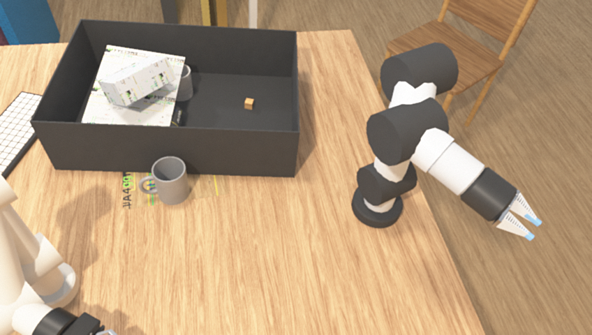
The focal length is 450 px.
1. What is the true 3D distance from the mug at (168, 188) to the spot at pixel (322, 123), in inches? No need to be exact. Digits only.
19
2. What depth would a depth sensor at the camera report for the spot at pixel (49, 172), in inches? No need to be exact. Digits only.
44
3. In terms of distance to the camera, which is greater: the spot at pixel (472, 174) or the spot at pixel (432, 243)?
spot at pixel (432, 243)
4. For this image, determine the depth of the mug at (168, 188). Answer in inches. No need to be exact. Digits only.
41
